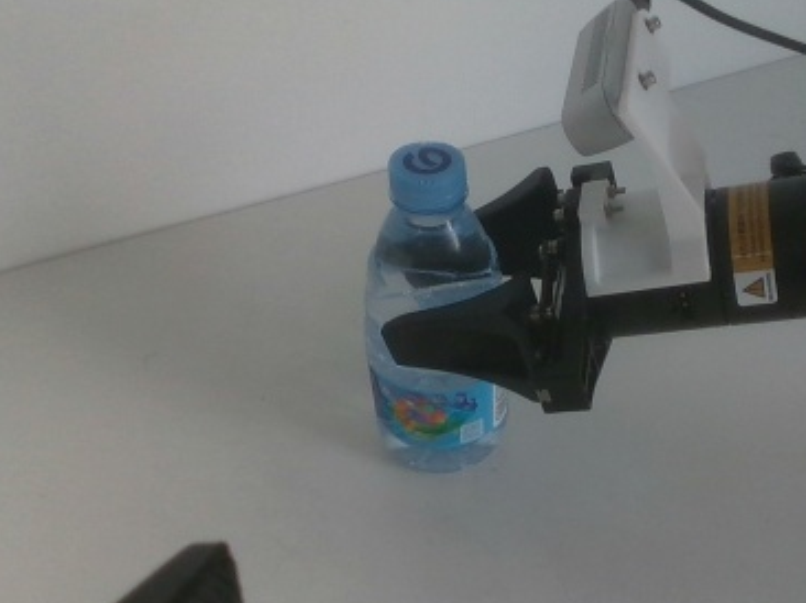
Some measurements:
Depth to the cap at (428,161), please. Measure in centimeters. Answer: 39.1 cm
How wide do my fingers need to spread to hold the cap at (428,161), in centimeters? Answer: 2.9 cm
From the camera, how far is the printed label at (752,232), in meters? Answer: 0.347 m
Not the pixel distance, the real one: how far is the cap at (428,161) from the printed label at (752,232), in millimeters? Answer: 129 mm
